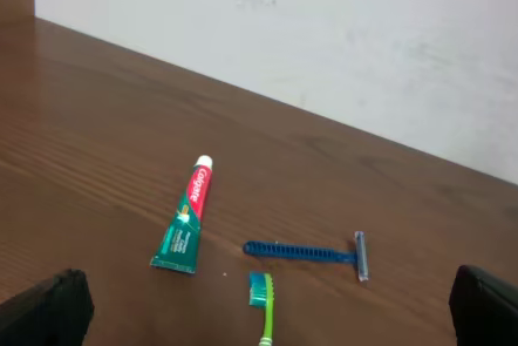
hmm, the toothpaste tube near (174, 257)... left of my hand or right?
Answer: left
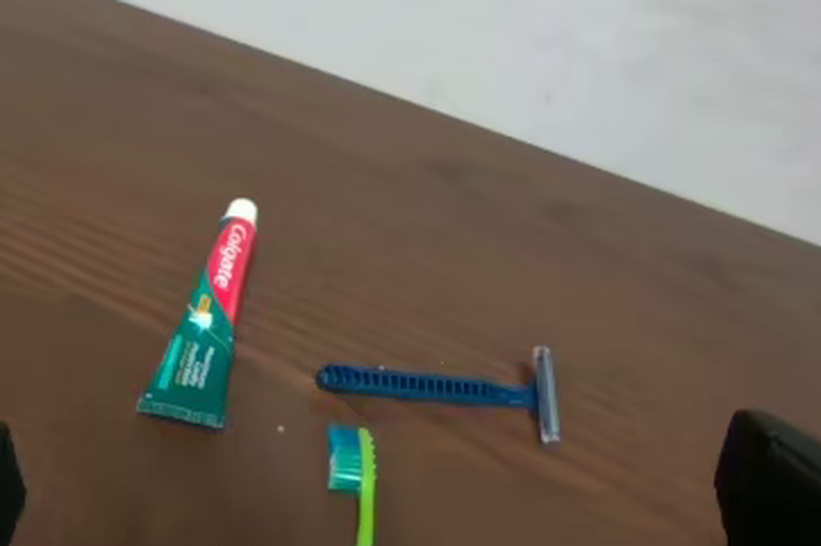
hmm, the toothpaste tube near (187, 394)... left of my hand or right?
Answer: left
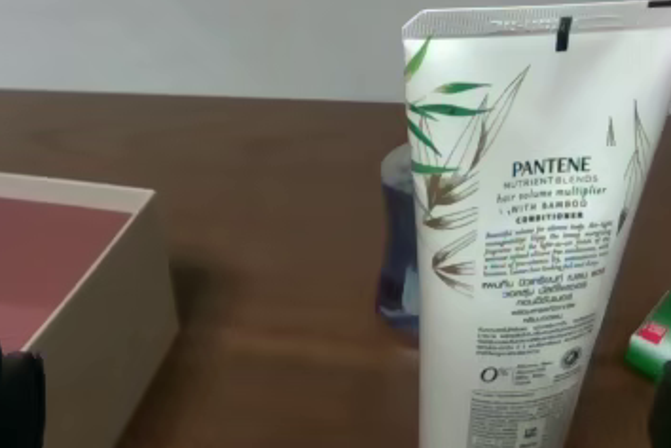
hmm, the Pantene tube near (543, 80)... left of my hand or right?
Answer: right
